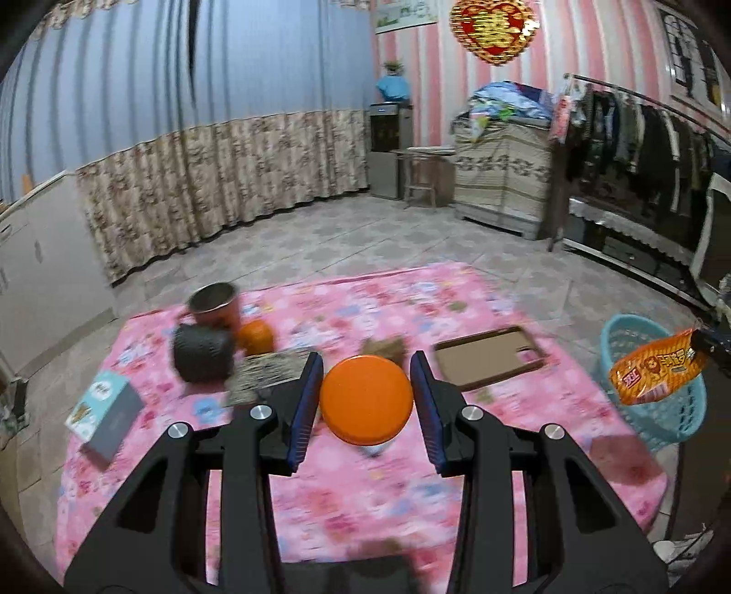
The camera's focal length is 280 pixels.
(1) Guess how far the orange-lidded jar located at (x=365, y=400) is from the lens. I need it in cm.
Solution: It's roughly 10.5 cm from the lens.
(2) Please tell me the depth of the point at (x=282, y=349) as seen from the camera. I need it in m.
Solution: About 0.356 m from the camera.
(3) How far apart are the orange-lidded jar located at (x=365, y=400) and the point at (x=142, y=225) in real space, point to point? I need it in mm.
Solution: Estimated: 2326 mm.
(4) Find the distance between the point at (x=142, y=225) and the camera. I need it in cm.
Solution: Depth: 160.6 cm.
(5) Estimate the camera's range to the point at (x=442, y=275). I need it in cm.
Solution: The camera is 50.4 cm from the point at (x=442, y=275).
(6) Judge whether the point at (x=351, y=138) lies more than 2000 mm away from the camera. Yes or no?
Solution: Yes
